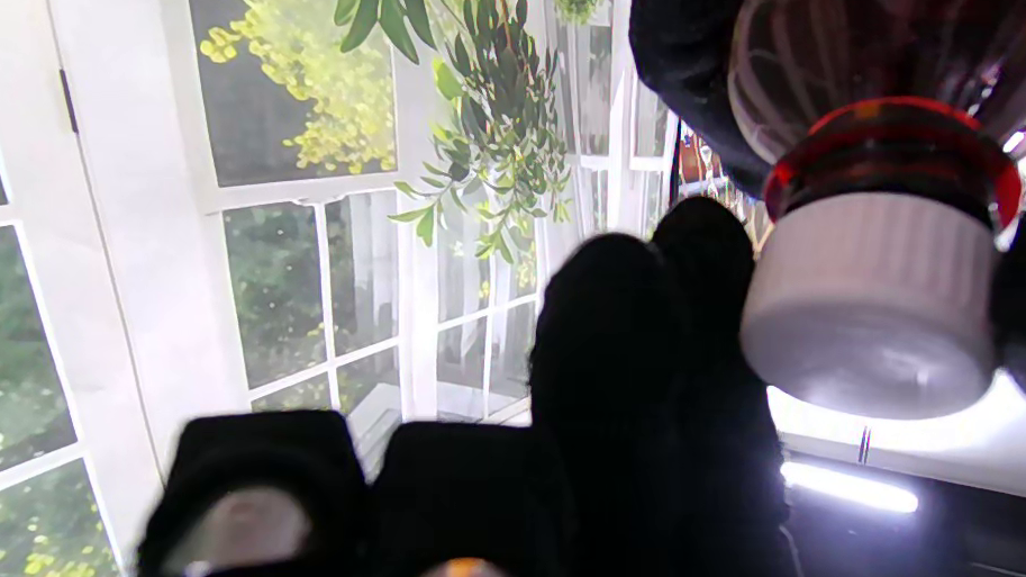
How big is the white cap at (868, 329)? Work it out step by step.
Physical span ~ 3.7 cm
Opposite edges: (867, 416), (871, 192)
Span in pixels = sqrt((871 - 867)**2 + (416 - 192)**2) = 224 px
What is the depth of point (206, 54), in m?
0.45
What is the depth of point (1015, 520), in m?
2.25
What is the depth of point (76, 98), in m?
0.39
